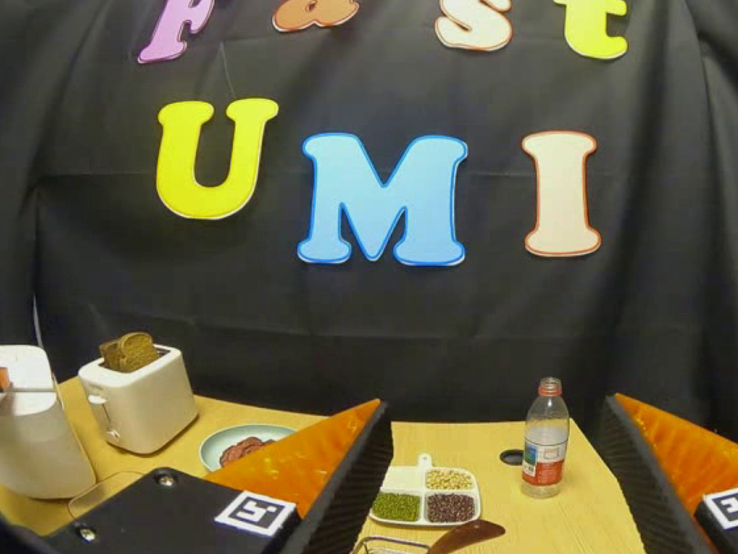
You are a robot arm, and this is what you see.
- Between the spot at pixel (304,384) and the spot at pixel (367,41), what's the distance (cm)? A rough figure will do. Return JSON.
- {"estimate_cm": 95}
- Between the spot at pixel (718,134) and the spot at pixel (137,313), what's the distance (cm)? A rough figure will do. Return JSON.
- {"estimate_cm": 148}
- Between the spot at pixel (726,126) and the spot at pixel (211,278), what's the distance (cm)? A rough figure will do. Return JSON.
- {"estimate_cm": 124}
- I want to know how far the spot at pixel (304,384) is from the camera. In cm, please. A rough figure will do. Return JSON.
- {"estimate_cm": 97}
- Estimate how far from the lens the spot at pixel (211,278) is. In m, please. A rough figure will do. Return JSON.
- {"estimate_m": 0.98}
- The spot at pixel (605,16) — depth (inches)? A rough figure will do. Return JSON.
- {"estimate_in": 31}
